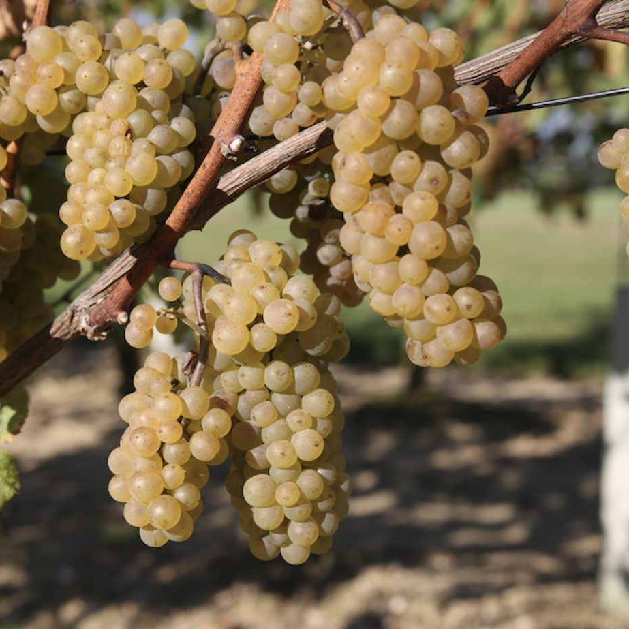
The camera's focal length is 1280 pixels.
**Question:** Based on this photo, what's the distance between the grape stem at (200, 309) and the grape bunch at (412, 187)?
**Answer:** Around 0.109 m

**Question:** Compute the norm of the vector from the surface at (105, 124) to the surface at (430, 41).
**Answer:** Around 0.154 m

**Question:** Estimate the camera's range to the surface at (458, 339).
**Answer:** Around 0.521 m

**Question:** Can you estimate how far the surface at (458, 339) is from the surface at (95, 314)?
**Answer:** Around 0.187 m

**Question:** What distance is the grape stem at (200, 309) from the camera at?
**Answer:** Around 0.563 m

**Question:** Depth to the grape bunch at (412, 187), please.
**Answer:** Around 0.524 m

